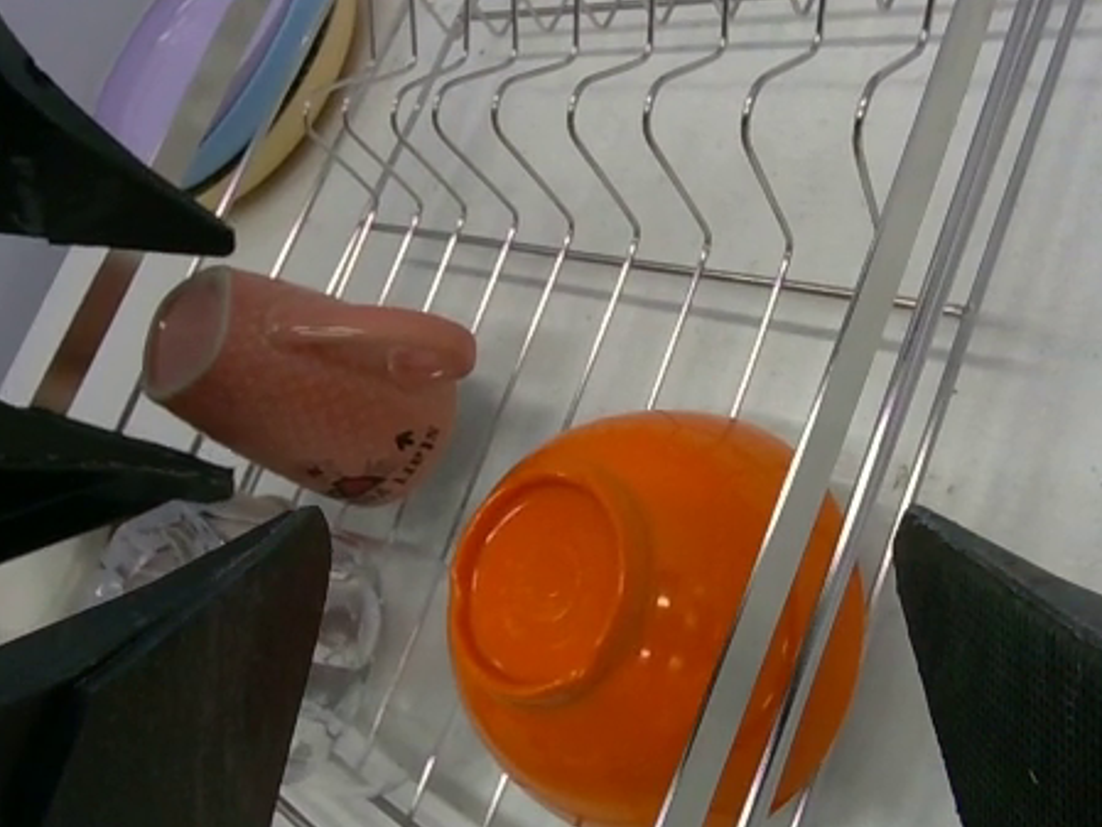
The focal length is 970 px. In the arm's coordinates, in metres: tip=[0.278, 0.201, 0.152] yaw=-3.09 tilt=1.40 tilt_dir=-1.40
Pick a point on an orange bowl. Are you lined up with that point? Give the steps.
Orange bowl: at (644, 641)
Where the gripper would land if it went straight down: (821, 609)
Gap right in the image ~ -0.033 m
Gap up in the image ~ -0.006 m
Image right, in the arm's axes = (cos(yaw), sin(yaw)) = (cos(-3.09), sin(-3.09)) = (-0.999, -0.052)
Image up, in the arm's axes = (-sin(yaw), cos(yaw)) = (0.052, -0.999)
Move = gap right * image right + gap up * image up = -0.033 * (-0.999, -0.052) + (-0.006) * (0.052, -0.999) = (0.033, 0.008) m
Target = tip + move = (0.278, 0.201) + (0.033, 0.008) = (0.311, 0.209) m
Distance to move = sqrt(0.033**2 + 0.008**2) = 0.034 m
Lined up (within 0.02 m)? 0.034 >= 0.02, so no
